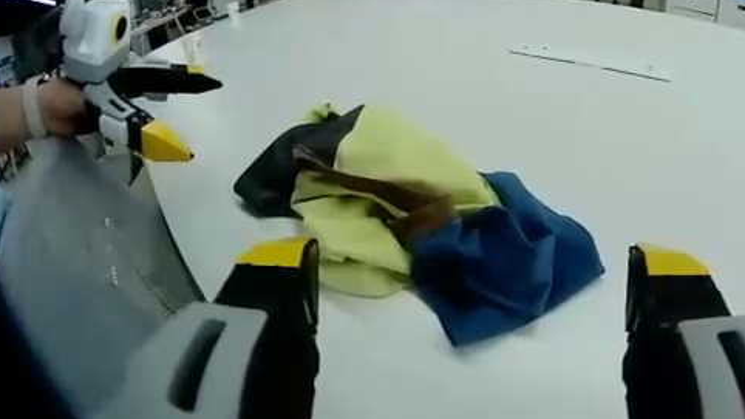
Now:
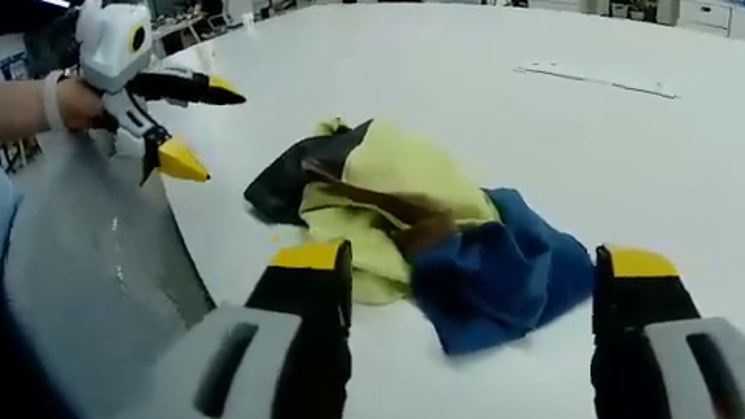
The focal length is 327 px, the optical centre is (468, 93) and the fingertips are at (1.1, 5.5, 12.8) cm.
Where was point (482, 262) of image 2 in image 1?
[483, 247]
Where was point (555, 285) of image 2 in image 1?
[559, 269]
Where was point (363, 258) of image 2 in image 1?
[360, 249]
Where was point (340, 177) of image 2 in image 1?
[332, 165]
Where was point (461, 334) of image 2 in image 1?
[466, 324]
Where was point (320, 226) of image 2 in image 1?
[314, 217]
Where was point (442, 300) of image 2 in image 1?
[445, 289]
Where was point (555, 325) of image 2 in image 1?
[561, 310]
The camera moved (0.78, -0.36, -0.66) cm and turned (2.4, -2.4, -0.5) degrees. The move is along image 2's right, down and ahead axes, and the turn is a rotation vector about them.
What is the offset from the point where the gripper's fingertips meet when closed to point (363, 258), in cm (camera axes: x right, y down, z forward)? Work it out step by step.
Same point in image 1: (360, 249)
Lens distortion: too large to triangulate
Depth ≈ 19.3 cm
Right of the camera ≈ -7.1 cm
Down from the camera ≈ 11.2 cm
From the fingertips = (right, down, depth) − fingertips = (-7.1, 11.2, 19.3) − (1.1, 5.5, 12.8) = (-8.2, 5.7, 6.5) cm
If I closed now, would that point be between the fingertips? no
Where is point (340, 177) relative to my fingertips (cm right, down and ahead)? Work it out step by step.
Same point in image 1: (332, 165)
Lens distortion: small
Without the rotation = (332, 165) rotated by (-2.4, 2.4, 0.5) degrees = (346, 177)
Parallax in x = 346 − 340 = 6 px, too small to triangulate
Depth ≈ 26.4 cm
Right of the camera ≈ -11.2 cm
Down from the camera ≈ 7.3 cm
From the fingertips = (right, down, depth) − fingertips = (-11.2, 7.3, 26.4) − (1.1, 5.5, 12.8) = (-12.3, 1.8, 13.6) cm
If I closed now, would that point be between the fingertips? no
